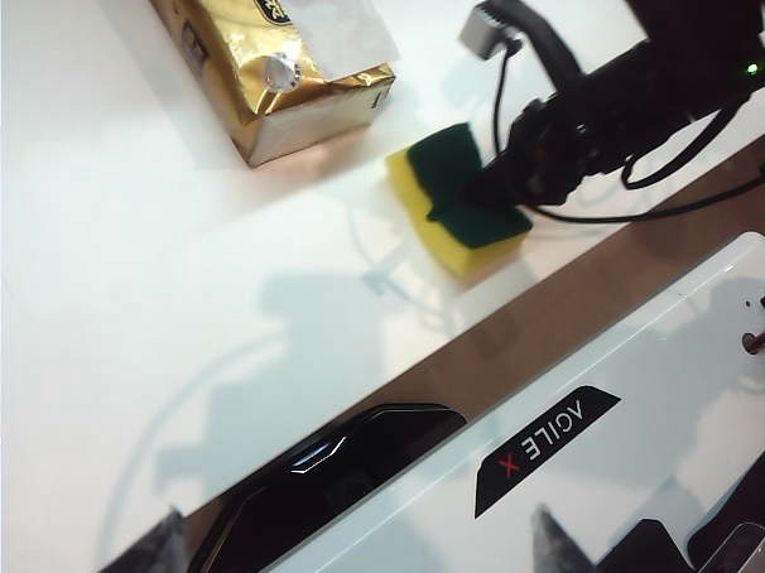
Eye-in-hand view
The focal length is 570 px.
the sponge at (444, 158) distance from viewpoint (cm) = 41.0
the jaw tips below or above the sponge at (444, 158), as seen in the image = below
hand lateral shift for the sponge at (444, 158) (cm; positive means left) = -2.7
